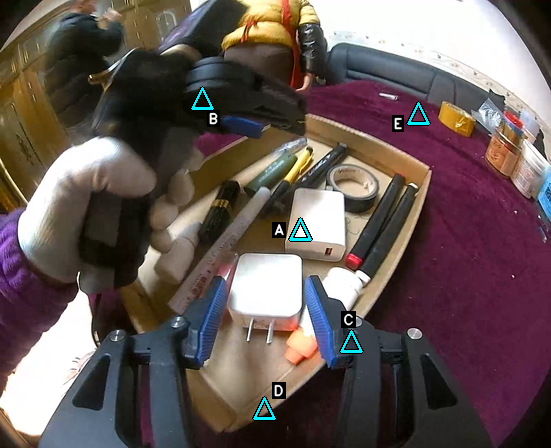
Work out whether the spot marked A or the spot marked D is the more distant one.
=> the spot marked A
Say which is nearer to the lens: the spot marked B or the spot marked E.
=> the spot marked B
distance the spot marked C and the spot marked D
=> 6.4 centimetres
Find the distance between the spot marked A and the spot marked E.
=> 49.4 centimetres
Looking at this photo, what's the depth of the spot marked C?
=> 6.7 centimetres
